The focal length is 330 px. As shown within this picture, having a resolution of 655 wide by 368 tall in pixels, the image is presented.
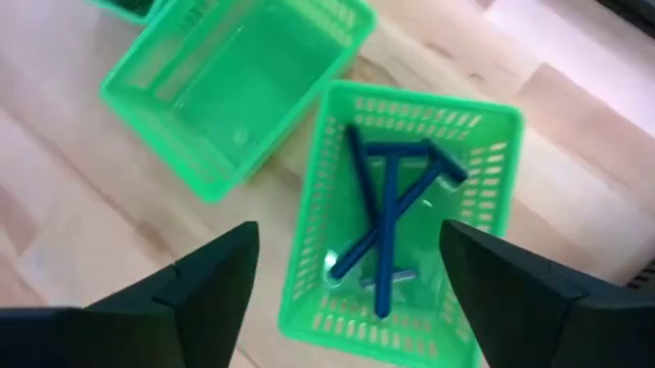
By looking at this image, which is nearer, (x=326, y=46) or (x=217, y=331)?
(x=217, y=331)

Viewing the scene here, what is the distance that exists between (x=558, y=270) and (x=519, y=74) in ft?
0.68

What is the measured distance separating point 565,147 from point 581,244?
0.07m

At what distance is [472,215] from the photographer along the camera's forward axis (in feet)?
0.69

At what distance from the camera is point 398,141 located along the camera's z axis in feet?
0.77

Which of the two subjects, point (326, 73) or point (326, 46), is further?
point (326, 46)

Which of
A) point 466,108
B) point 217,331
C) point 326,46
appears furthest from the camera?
point 326,46

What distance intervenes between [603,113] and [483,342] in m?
0.22

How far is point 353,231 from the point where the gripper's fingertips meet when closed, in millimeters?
133

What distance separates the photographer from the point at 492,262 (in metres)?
0.08

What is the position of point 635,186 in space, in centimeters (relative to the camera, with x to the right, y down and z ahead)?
(20.4, 0.3, 21.7)

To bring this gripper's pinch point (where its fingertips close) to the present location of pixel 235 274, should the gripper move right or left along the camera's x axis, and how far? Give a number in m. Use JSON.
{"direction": "left", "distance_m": 0.033}

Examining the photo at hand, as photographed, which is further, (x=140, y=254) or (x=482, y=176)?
(x=140, y=254)

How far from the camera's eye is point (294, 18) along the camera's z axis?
0.828 ft

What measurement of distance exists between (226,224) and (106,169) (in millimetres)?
115

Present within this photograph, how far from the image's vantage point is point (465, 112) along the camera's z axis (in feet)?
0.62

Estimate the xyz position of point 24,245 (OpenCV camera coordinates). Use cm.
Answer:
(-25.8, 5.5, 28.2)

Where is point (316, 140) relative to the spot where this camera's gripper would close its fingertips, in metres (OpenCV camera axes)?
(-0.016, -0.042, 0.082)

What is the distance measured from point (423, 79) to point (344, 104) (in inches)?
2.77

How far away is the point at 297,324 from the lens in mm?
193

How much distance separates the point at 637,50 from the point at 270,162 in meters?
0.26

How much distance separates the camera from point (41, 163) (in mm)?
283

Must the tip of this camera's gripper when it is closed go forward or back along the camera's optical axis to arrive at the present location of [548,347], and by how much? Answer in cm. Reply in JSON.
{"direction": "back", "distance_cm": 4.6}

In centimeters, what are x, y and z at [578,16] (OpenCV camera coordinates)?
(17.4, -11.3, 22.6)

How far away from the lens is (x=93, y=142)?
0.28 metres

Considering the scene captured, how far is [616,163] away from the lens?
0.720 ft

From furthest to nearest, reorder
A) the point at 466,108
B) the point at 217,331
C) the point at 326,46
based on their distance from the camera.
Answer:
the point at 326,46 > the point at 466,108 > the point at 217,331
